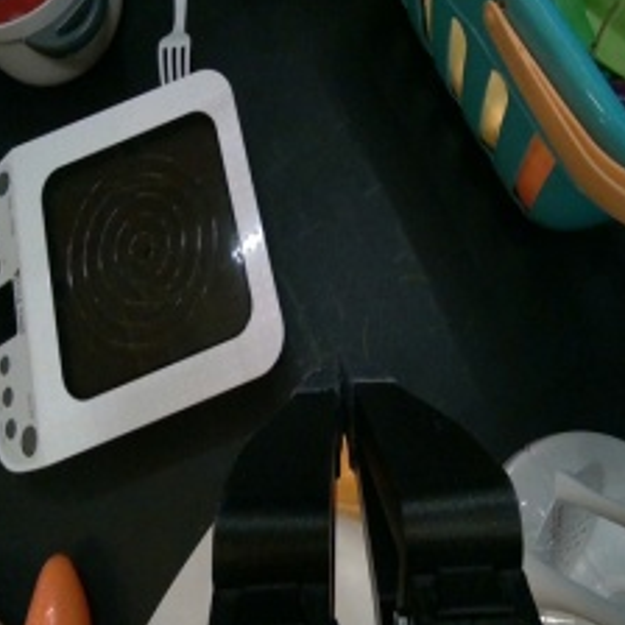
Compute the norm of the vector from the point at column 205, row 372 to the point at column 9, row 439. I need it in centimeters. 11 cm
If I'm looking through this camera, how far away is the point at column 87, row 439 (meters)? 0.24 m
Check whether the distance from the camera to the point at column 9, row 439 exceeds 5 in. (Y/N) Y
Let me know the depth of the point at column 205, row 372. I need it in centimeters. 24 cm
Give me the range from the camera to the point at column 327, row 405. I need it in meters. 0.10 m
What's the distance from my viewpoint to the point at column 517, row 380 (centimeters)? 25 cm
